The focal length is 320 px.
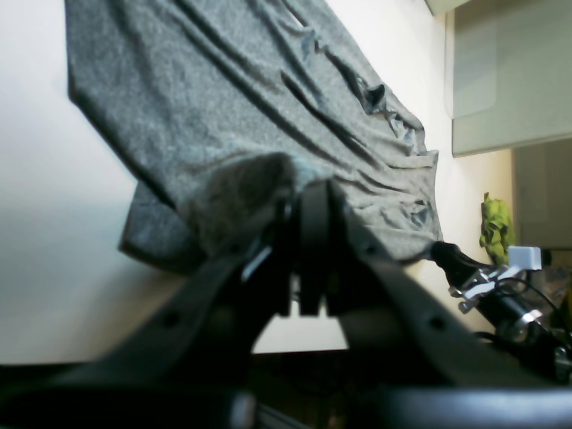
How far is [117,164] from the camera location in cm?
24.8

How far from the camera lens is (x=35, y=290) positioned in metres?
0.209

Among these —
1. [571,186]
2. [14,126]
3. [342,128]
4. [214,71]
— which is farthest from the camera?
[571,186]

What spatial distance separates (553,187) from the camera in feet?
5.072

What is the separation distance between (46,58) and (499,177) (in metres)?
1.393

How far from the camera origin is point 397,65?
0.607m

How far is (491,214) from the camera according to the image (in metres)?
1.010

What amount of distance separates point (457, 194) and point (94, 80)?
33.44 inches

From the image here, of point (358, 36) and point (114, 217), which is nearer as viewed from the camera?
point (114, 217)

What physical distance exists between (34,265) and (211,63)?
0.221m

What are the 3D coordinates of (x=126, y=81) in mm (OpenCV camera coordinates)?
(-121, -101, 253)

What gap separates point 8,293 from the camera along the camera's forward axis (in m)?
0.201

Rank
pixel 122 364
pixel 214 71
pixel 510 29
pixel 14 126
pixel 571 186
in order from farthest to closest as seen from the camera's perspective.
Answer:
pixel 571 186
pixel 510 29
pixel 214 71
pixel 14 126
pixel 122 364

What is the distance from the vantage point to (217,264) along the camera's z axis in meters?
0.082

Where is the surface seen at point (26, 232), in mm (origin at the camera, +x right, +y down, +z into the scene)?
(-161, 11, 210)

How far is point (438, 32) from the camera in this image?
31.02 inches

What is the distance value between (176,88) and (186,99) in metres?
0.011

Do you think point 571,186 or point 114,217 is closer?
point 114,217

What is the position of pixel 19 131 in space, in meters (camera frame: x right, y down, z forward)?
(-0.167, -0.052, 0.212)

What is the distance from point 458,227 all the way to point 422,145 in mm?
304

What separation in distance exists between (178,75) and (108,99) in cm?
6.6

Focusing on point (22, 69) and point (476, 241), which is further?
point (476, 241)

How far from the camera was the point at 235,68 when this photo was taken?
322 millimetres
